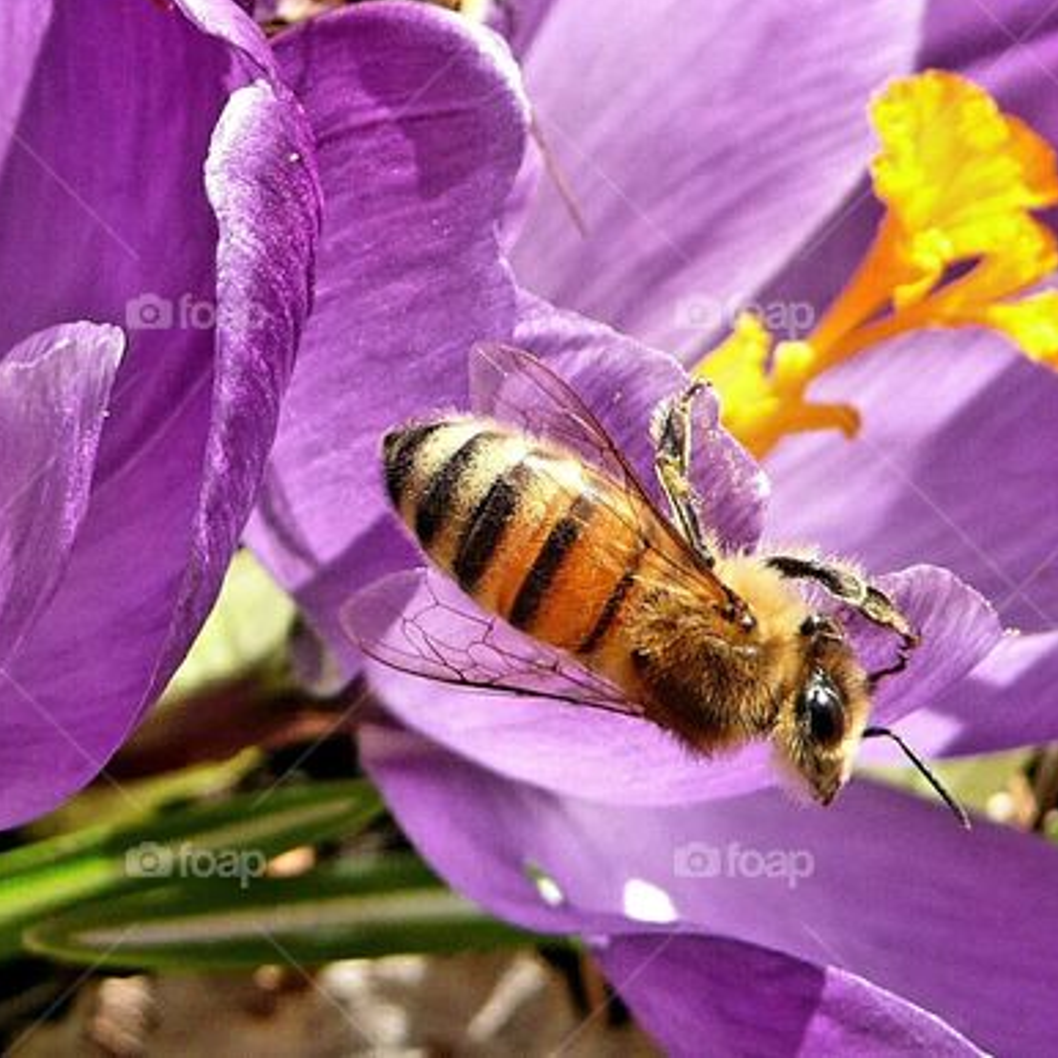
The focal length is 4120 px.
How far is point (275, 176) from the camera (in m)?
0.09
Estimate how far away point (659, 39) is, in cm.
11.6
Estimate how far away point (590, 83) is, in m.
0.12
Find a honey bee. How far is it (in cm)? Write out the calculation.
Location: (626, 585)
Edge pixels: (385, 442), (960, 809)
Size in pixels = sqrt((960 - 385)^2 + (809 - 442)^2) = 682 px
True size: about 1.6 cm
Depth = focal length * true size / size in pixels = 4120 * 1.6 / 682 = 9.7 cm
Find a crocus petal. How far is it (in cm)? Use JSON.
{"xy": [856, 903], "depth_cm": 10.6}
